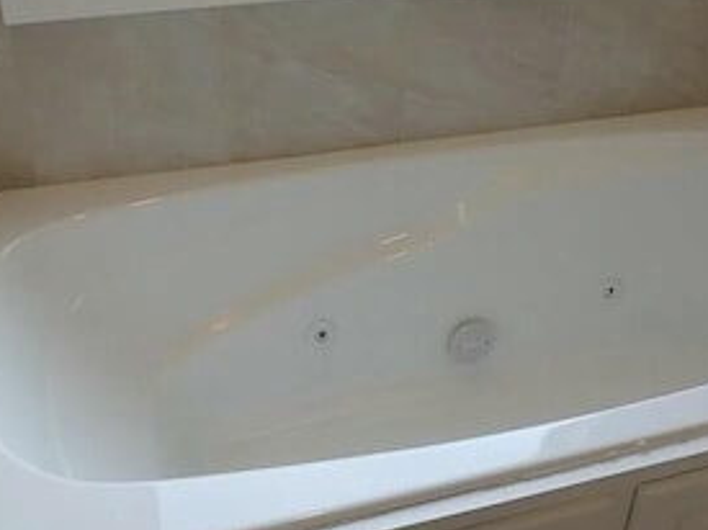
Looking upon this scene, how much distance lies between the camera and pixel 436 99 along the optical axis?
1.90 meters

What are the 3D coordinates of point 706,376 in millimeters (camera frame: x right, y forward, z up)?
(699, 1991, -221)

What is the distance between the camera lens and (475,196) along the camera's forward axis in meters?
1.91

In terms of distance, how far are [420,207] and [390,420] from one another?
0.40 m

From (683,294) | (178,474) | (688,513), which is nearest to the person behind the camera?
(688,513)

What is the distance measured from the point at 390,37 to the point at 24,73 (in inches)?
23.3

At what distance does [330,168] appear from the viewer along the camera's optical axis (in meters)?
1.85

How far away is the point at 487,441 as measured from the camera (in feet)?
4.22

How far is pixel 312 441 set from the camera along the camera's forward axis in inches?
72.6

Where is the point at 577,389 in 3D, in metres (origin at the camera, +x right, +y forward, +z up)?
(0.43, 1.96, -0.24)

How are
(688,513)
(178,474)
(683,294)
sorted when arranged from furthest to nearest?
(683,294), (178,474), (688,513)

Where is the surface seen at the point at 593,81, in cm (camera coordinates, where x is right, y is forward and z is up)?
(46, 198, 35)

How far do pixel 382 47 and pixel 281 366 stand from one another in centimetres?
59

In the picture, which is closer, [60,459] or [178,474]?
[60,459]

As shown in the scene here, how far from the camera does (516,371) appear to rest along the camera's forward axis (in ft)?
6.51

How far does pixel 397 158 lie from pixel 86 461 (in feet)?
2.51

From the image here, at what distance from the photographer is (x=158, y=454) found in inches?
66.3

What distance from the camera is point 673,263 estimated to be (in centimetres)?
204

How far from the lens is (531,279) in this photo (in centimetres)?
197

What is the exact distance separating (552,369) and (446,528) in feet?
2.75

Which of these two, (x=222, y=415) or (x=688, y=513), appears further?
(x=222, y=415)

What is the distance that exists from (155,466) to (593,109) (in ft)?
3.50

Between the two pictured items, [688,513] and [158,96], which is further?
[158,96]
